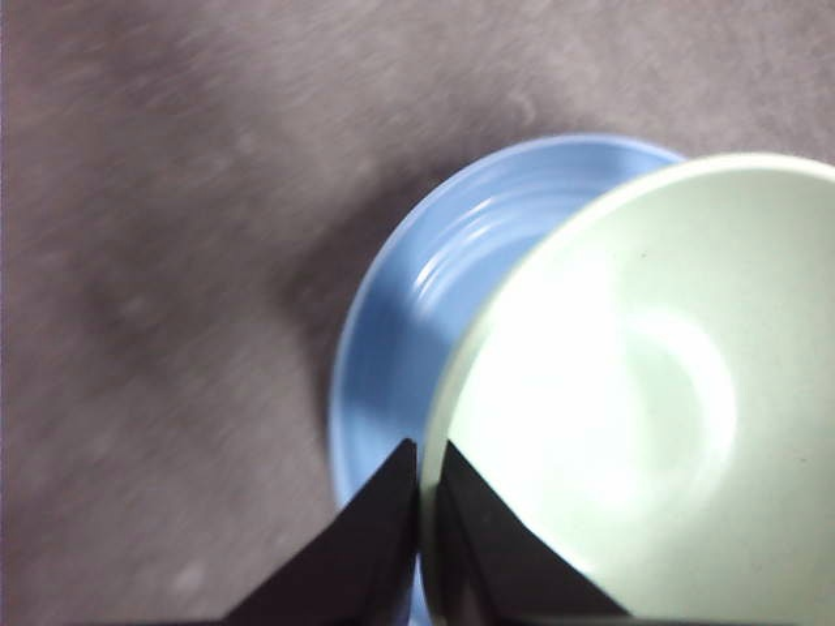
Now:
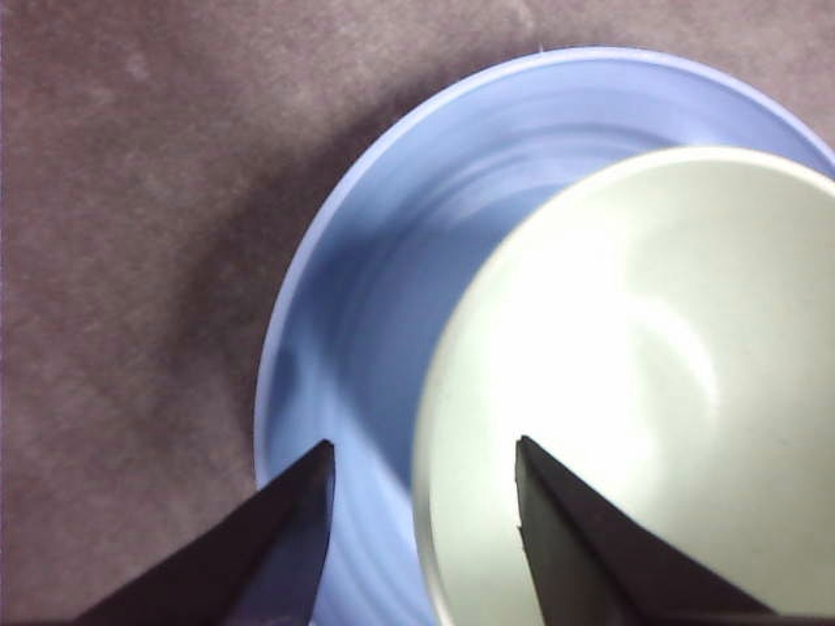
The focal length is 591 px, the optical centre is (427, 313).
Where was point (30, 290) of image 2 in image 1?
[167, 303]
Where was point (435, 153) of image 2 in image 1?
[463, 209]
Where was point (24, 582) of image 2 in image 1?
[151, 522]
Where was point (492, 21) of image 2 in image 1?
[504, 112]
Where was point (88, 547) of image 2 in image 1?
[200, 496]
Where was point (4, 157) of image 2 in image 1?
[152, 207]
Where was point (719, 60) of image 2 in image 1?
[677, 141]
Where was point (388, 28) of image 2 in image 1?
[427, 117]
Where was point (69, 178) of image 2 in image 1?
[198, 223]
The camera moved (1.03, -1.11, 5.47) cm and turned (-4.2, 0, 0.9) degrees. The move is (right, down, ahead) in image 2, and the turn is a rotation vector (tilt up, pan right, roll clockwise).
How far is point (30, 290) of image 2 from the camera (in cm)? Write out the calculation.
In image 1: (167, 303)
Lens distortion: small
Without the rotation = (167, 303) rotated by (4.2, 0, -0.9) degrees = (166, 264)
Parallax in x = 166 - 30 = 136 px
Pixels from centre = 166 - 427 = -261 px
Depth = (focal length · move right - pixels from centre · move ahead) / parallax = (591 · 1.03 - (-261) · 5.47) / 136 = (608.73 - (-1427.67)) / 136 = 2036.4 / 136 = 15.0 cm
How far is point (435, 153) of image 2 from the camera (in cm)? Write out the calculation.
In image 1: (463, 209)
Lens distortion: small
Without the rotation = (463, 209) rotated by (4.2, 0, -0.9) degrees = (462, 163)
Parallax in x = 462 - 435 = 27 px
Pixels from centre = 462 - 427 = 35 px
Depth = (focal length · move right - pixels from centre · move ahead) / parallax = (591 · 1.03 - 35 · 5.47) / 27 = (608.73 - 191.45) / 27 = 417.28 / 27 = 15.5 cm
